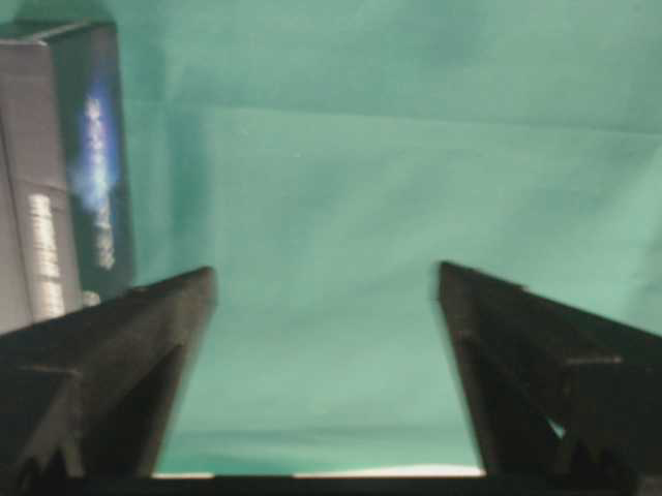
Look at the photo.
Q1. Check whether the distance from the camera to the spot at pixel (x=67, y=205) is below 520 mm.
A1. yes

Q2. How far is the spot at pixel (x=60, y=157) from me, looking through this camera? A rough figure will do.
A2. 265 mm

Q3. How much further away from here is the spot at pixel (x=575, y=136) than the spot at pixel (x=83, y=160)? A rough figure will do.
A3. 67 mm

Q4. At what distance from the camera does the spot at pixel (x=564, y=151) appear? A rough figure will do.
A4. 357 mm

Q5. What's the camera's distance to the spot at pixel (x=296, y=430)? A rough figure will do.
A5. 426 mm

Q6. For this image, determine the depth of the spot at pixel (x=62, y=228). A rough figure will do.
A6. 277 mm

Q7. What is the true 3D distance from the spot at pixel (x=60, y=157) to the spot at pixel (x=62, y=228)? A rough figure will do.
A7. 30 mm

